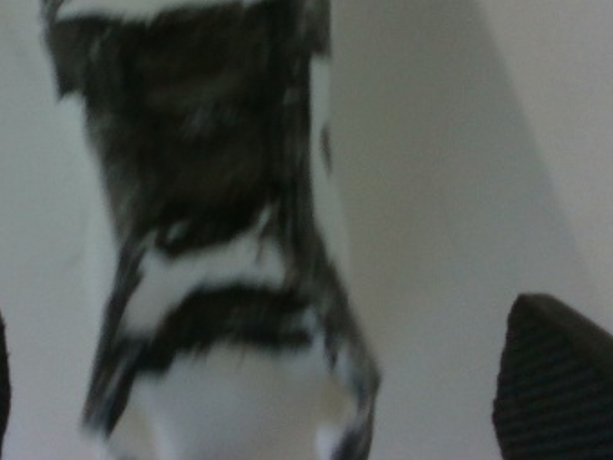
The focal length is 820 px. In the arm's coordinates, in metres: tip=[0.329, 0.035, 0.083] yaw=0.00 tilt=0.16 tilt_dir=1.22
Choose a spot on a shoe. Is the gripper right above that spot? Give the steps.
Shoe: at (205, 171)
Spot straight below the gripper: (252, 318)
Offset right in the image ≈ -0.008 m
Offset up in the image ≈ 0.024 m
Image right, in the arm's axes = (cos(yaw), sin(yaw)) = (cos(0.00), sin(0.00)) = (1.000, 0.000)
Image up, in the arm's axes = (-sin(yaw), cos(yaw)) = (0.000, 1.000)
Move = offset right × image right + offset up × image up = -0.008 × (1.000, 0.000) + 0.024 × (0.000, 1.000) = (-0.008, 0.024) m
New position = tip + move = (0.329, 0.035) + (-0.008, 0.024) = (0.321, 0.059) m
Distance to move = √((-0.008)² + 0.024²) = 0.025 m
Lined up (within 0.02 m)? 0.025 ≥ 0.02, so no
